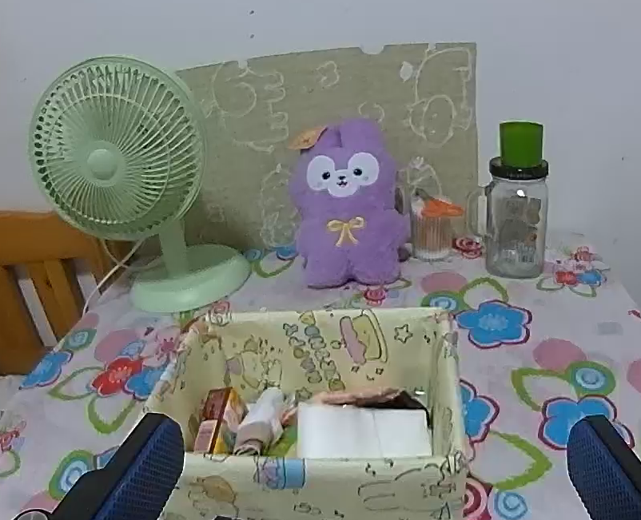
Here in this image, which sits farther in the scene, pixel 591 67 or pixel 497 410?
pixel 591 67

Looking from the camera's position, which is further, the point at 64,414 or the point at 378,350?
the point at 64,414

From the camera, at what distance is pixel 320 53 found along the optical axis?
62.9 centimetres

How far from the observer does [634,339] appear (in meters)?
0.423

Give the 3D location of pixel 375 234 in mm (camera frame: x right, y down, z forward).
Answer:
(65, -31, 587)

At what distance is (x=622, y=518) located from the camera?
7.3 cm

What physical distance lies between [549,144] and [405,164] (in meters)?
0.211

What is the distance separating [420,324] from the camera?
35.7 centimetres

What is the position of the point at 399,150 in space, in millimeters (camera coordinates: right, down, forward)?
(108, -154, 672)

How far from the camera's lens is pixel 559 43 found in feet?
1.871

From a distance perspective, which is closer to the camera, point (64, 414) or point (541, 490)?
point (541, 490)

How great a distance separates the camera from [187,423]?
0.325 meters

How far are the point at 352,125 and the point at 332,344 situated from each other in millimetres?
365

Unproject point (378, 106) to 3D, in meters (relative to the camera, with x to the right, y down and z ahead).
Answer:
(0.076, -0.211, 0.650)

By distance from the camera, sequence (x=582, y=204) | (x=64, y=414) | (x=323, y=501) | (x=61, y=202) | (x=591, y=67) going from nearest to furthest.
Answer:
(x=323, y=501) < (x=64, y=414) < (x=61, y=202) < (x=591, y=67) < (x=582, y=204)

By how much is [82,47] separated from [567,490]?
828 millimetres

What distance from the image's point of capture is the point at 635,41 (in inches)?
21.42

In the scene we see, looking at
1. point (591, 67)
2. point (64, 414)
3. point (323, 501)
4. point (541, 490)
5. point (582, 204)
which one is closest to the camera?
point (323, 501)

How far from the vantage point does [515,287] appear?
55.1 cm

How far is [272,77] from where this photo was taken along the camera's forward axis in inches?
25.65

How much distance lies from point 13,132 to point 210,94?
1.283 ft

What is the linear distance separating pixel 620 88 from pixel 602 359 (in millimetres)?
416

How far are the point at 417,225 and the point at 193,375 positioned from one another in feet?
1.237
